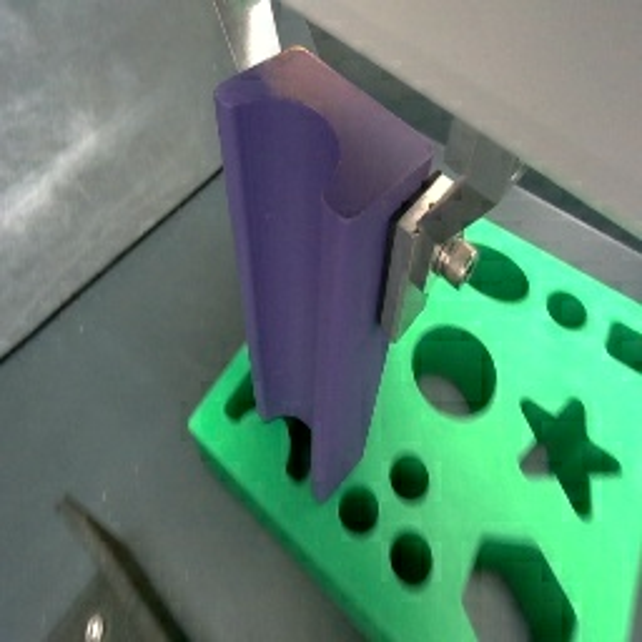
Along the viewing direction, how far away is the surface at x=91, y=71?
(a) 36cm (b) 23cm
a
what is distance of the surface at x=455, y=359 to the camera
(a) 16cm (b) 28cm
b
How far off is the surface at x=141, y=279 from the surface at x=455, y=359?
(a) 38cm (b) 19cm (c) 27cm
c
Is the surface at x=141, y=279 or the surface at x=452, y=216 the nearer one?
(a) the surface at x=452, y=216 (b) the surface at x=141, y=279
a
For this image, determine the depth of the surface at x=219, y=334.
(a) 50cm (b) 32cm (c) 13cm (d) 21cm
b
Which is the more faraway one, the surface at x=354, y=477 or the surface at x=465, y=78?
(a) the surface at x=465, y=78 (b) the surface at x=354, y=477
b
What distance separates the surface at x=354, y=477 from the surface at x=91, y=71?
(a) 36cm (b) 63cm
a
